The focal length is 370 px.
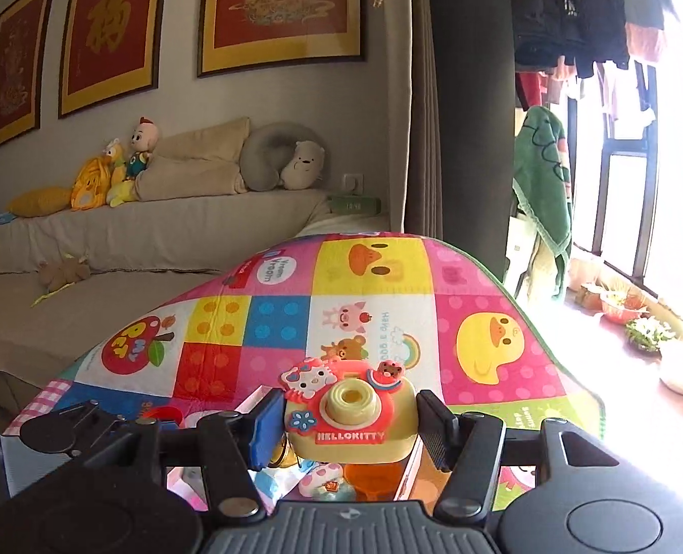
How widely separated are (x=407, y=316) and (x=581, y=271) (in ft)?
8.332

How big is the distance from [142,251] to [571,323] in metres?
2.301

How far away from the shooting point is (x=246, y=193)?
131.0 centimetres

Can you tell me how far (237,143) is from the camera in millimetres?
1343

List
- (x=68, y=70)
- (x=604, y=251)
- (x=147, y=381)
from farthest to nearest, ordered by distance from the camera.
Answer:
(x=604, y=251) > (x=68, y=70) > (x=147, y=381)

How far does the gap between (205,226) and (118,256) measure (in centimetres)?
44.3

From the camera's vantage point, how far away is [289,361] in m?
0.549

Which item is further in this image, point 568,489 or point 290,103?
point 290,103

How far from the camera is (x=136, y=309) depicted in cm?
101.3

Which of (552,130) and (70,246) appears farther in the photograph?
(70,246)

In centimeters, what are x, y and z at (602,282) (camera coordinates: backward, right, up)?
(-232.0, 193.4, -0.1)

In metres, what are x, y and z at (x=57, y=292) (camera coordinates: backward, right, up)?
(-1.164, -1.105, -0.035)

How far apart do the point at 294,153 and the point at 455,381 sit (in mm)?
1066

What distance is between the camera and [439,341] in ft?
1.841

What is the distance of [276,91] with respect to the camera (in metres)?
1.346

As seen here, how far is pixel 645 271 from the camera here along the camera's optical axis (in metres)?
2.059

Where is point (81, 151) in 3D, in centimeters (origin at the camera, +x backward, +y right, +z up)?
(-150.6, -131.4, 66.5)

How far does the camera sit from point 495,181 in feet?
3.434

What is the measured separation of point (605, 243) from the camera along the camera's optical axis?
8.602 feet

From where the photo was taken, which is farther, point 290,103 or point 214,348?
point 290,103

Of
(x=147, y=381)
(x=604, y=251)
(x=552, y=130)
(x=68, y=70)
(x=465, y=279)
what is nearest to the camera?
(x=147, y=381)

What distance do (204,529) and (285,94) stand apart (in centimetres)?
151.4

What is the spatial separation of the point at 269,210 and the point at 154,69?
0.927m
